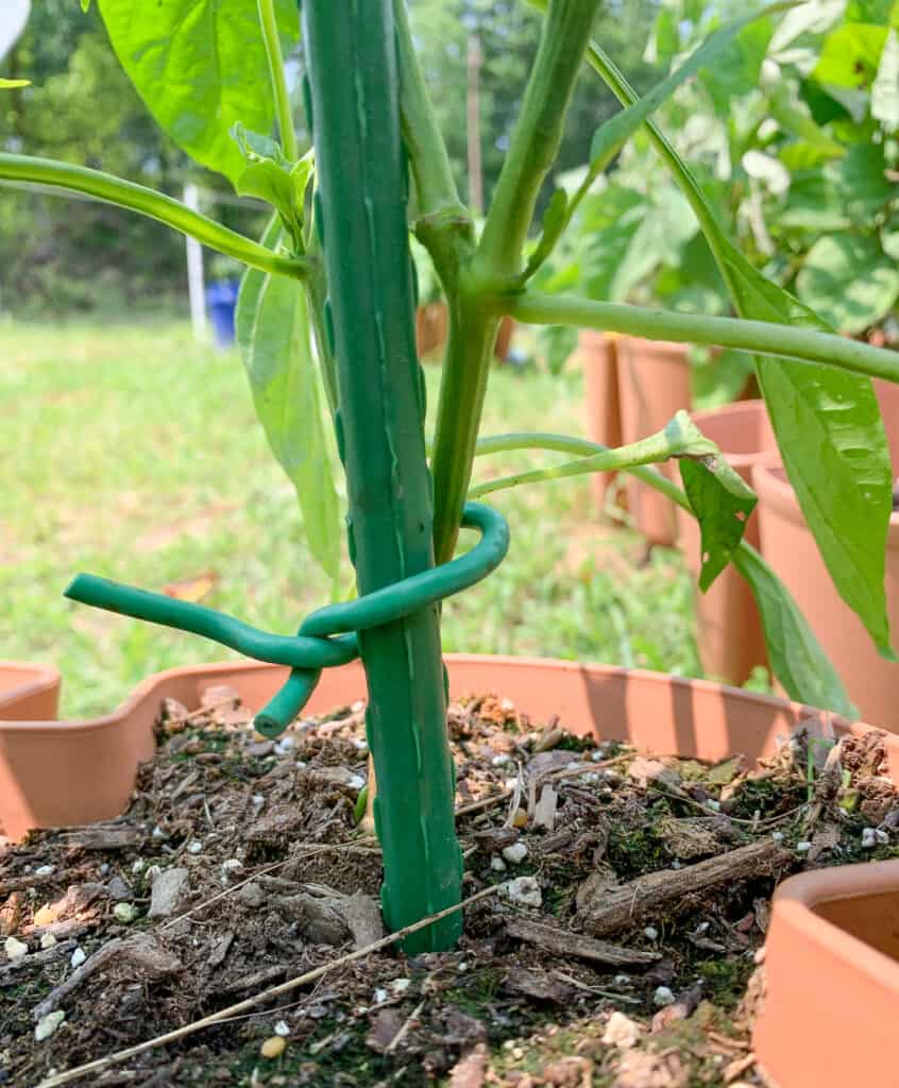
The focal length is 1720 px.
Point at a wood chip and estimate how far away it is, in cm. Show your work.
Position in the image: (676, 886)
Opposite edges: (582, 918), (784, 851)
Size in pixels = sqrt((784 - 582)^2 + (918 - 851)^2) = 213 px
True size ≈ 3.7 cm
Distance = focal length * true size / size in pixels = 1720 * 3.7 / 213 = 29.9 cm
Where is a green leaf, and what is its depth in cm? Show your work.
Position in the image: (807, 413)
Opposite edges: (593, 44), (889, 658)
Size in pixels = sqrt((889 - 593)^2 + (658 - 44)^2) = 682 px
True size ≈ 11.5 cm
Distance = focal length * true size / size in pixels = 1720 * 11.5 / 682 = 29.0 cm
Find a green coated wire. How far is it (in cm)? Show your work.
Position in the image: (319, 627)
Opposite edges: (64, 594), (495, 568)
Size in pixels = sqrt((495 - 64)^2 + (594 - 568)^2) = 432 px
True size ≈ 6.7 cm
Distance = focal length * true size / size in pixels = 1720 * 6.7 / 432 = 26.7 cm
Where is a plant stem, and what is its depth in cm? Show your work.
Position in the image: (459, 417)
Opposite edges: (442, 560), (473, 306)
Size in pixels = sqrt((473 - 442)^2 + (560 - 306)^2) = 256 px
True size ≈ 4.1 cm
Distance = focal length * true size / size in pixels = 1720 * 4.1 / 256 = 27.5 cm
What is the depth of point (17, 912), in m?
0.322
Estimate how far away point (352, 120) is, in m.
0.254
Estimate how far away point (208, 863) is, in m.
0.325
